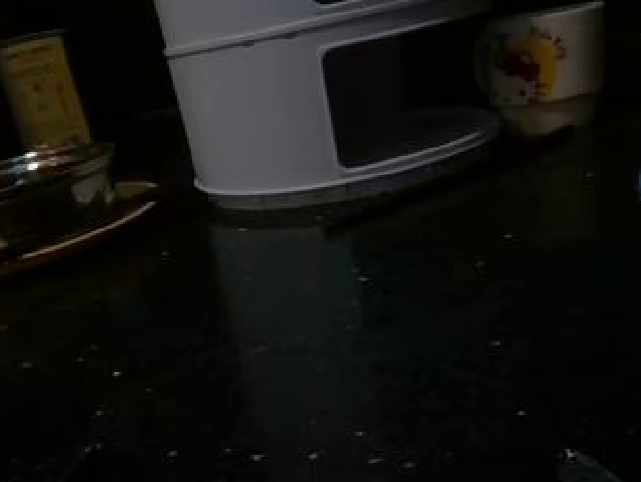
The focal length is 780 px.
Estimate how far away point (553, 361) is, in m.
0.258
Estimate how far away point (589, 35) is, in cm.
55.6
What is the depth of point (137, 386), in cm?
31.0
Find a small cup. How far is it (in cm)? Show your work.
Position in the image: (536, 58)
Opposite edges: (476, 68), (603, 68)
Size in pixels = 603 − 476 = 127 px
True size ≈ 9.1 cm
Distance = focal length × true size / size in pixels = 780 × 9.1 / 127 = 55.9 cm
